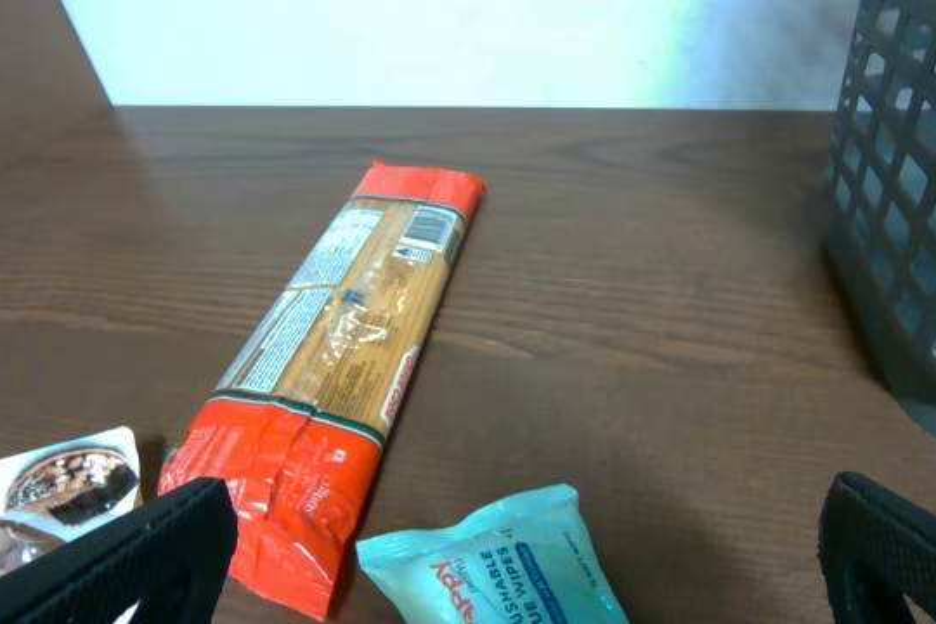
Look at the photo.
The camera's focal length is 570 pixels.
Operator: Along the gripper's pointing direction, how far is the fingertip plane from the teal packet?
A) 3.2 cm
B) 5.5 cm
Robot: B
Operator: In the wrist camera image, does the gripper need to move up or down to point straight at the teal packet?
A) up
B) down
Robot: B
